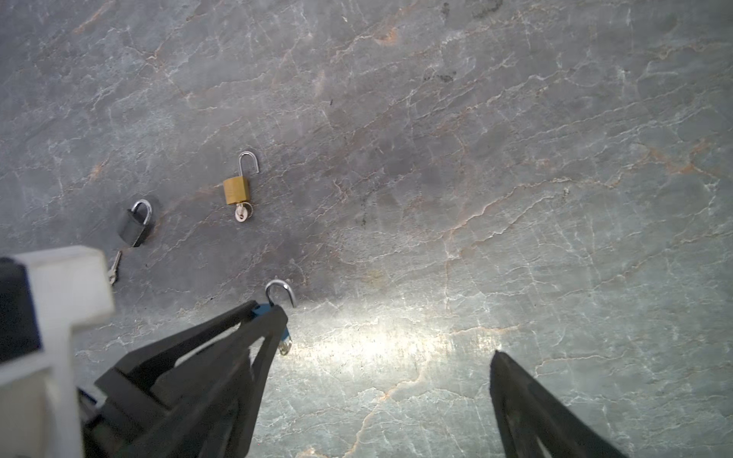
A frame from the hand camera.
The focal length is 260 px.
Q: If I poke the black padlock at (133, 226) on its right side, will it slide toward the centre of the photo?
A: no
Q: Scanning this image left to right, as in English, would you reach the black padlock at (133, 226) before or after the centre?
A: before
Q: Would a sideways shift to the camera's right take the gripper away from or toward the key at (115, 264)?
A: away from
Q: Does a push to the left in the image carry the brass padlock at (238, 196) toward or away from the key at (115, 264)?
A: toward
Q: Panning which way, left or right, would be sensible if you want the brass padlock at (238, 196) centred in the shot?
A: left
